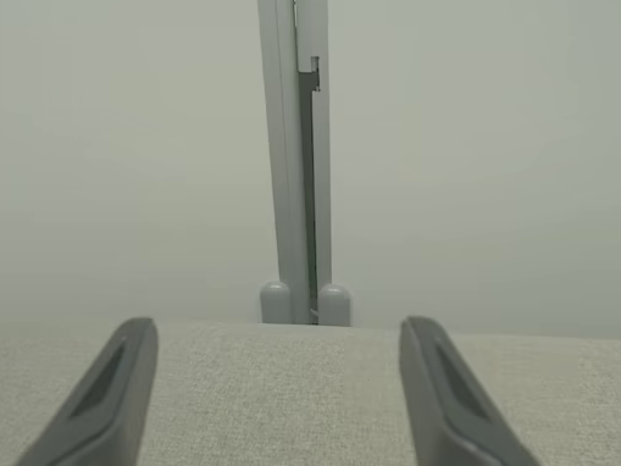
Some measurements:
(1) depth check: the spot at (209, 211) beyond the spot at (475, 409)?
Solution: yes
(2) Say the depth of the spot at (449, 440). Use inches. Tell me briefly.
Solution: The distance from the camera to the spot at (449, 440) is 3.2 in.
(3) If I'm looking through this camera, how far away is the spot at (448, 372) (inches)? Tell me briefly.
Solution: The spot at (448, 372) has a depth from the camera of 3.6 in.
